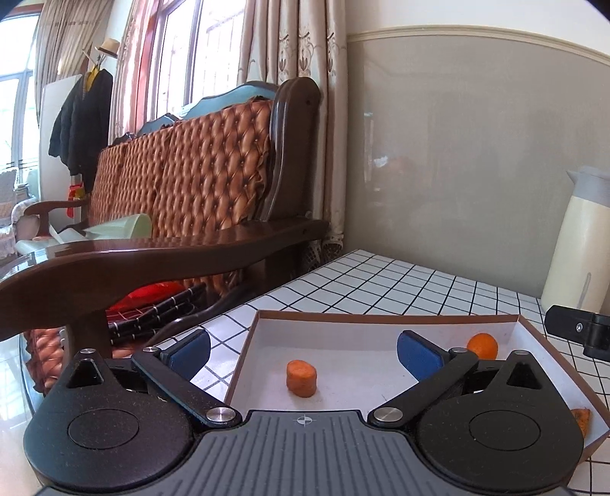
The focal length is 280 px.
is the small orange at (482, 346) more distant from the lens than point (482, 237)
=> no
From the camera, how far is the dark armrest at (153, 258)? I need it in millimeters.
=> about 321 mm
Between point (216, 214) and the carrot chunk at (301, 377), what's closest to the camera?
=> the carrot chunk at (301, 377)
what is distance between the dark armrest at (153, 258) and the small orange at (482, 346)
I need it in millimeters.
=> about 396 mm
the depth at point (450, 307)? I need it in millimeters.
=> about 409 mm
